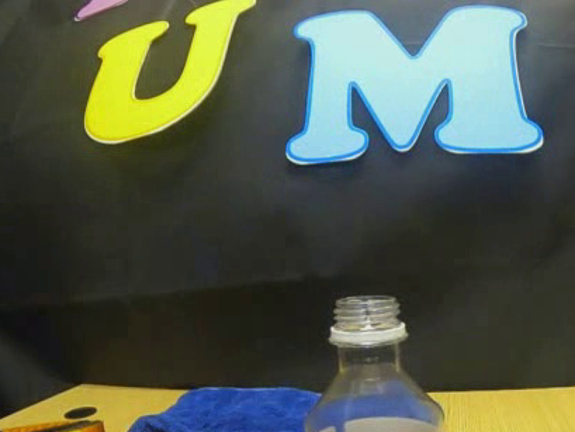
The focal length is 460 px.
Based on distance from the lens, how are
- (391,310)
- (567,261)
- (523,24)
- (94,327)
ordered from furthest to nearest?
(94,327) → (523,24) → (567,261) → (391,310)

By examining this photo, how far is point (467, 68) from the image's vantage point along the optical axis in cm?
60.7

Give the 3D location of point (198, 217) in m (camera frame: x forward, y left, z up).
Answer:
(0.708, 0.141, 0.004)

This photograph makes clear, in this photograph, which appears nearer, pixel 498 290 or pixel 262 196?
pixel 498 290

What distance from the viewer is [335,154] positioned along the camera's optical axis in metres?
0.647

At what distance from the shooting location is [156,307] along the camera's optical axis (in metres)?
0.720

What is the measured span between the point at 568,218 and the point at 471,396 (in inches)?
12.27

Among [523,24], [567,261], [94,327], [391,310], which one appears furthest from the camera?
[94,327]

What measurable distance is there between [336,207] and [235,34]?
420 mm

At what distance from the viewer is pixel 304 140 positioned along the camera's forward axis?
0.666m

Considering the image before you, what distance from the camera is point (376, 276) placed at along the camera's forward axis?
1.971 feet

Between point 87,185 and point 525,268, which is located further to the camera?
point 87,185

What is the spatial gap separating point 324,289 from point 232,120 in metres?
0.338

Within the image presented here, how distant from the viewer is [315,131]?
66.2 centimetres

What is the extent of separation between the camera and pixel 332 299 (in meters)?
0.619

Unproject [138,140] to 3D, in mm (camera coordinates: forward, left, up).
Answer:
(769, 273, 165)

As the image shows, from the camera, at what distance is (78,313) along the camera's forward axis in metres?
0.773

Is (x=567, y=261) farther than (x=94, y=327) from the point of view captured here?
No

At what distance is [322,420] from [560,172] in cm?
55.2

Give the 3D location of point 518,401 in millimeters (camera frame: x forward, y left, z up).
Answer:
(460, -283, -260)

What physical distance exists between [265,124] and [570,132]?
0.444 m

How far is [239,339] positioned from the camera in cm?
66.3

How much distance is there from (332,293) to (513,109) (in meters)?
0.395
